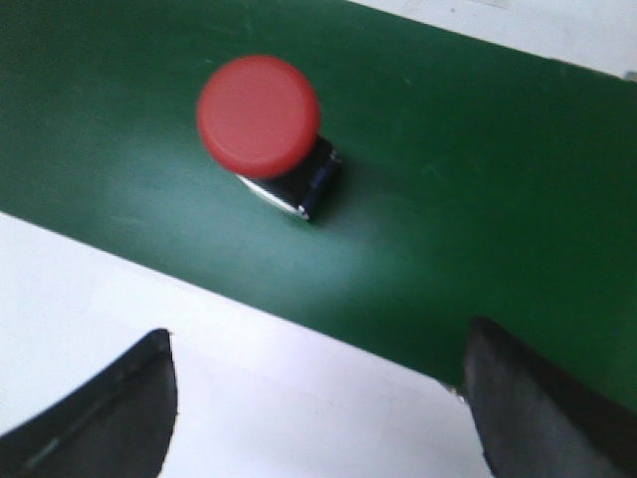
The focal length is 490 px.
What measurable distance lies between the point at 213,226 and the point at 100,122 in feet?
0.248

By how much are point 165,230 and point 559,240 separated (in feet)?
0.570

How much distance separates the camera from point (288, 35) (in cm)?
23.6

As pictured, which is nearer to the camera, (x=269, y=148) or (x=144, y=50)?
(x=269, y=148)

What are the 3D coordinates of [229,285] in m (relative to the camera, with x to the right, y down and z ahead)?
(-0.038, 0.026, 0.219)

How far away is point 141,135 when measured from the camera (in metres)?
0.233

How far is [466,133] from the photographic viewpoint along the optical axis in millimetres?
222

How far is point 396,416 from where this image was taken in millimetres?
272

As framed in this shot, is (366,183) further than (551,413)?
Yes

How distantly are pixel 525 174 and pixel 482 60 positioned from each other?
0.185ft

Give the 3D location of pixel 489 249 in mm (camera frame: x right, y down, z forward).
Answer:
(75, 9, 213)

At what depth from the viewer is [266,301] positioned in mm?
217

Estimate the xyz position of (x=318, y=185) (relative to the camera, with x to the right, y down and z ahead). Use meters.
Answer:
(0.001, -0.016, 0.188)

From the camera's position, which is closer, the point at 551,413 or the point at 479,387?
the point at 551,413

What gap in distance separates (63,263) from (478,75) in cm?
25.6

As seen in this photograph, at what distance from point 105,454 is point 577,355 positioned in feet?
0.622

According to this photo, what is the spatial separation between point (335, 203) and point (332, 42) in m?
0.078

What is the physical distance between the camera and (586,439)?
6.8cm

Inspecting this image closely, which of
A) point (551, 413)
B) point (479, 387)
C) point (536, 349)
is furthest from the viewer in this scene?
point (536, 349)

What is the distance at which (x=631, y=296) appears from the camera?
0.206 meters

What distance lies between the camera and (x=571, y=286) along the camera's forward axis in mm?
208

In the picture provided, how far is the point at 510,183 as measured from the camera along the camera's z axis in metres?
0.217

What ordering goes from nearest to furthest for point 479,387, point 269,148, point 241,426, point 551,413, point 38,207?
1. point 551,413
2. point 479,387
3. point 269,148
4. point 38,207
5. point 241,426
